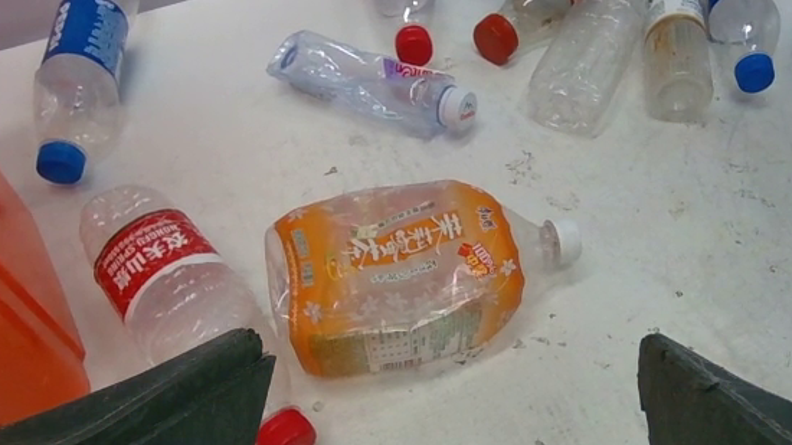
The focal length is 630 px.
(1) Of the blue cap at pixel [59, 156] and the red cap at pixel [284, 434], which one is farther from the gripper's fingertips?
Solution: the blue cap
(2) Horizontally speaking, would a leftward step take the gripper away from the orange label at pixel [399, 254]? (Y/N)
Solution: N
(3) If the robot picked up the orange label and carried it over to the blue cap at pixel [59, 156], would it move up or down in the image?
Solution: up
